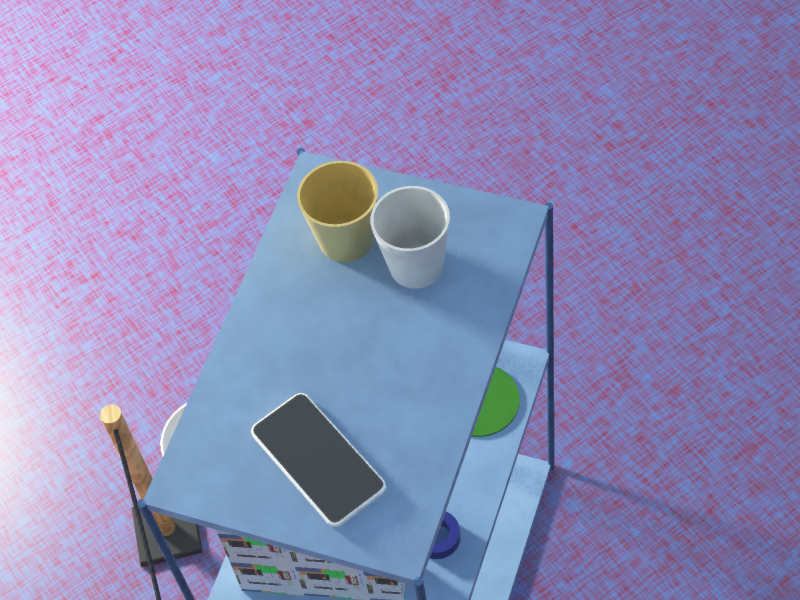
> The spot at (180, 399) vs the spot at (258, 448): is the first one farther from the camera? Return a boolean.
true
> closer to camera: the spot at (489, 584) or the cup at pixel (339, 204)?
the cup at pixel (339, 204)
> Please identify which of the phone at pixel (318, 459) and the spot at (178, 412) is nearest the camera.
the phone at pixel (318, 459)
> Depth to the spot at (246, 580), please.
1.90 m
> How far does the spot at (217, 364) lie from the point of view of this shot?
1.73 m
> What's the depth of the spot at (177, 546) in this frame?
2.31 m
